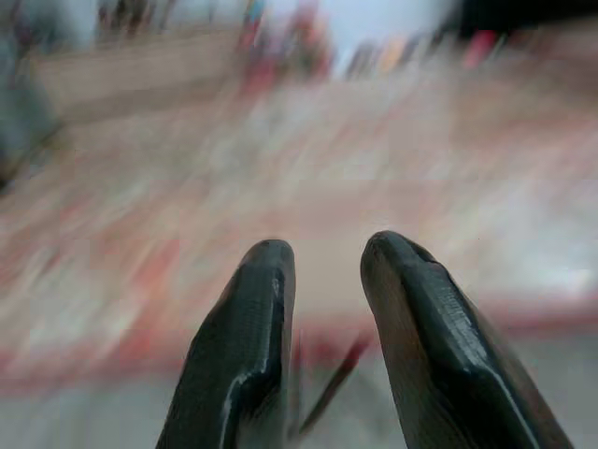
Tell me: the point at [162, 247] or the point at [405, 108], which is nearer the camera?
point at [162, 247]

What is the true 3D distance from the point at [71, 302] to the point at [106, 225] in m?
0.150

How far back from the lens is the point at [168, 329] in m?
0.295

How far does the camera sit from the point at [106, 225] in m?
0.477

How far away from the viewer does the point at [57, 245] sit in m?
0.454

What depth does the camera see the point at [71, 302] at in m?
0.349

From the camera, how far is the point at [135, 350] in m?
0.283

How far off is the point at [162, 247] from the point at [405, 108] in m?
0.591

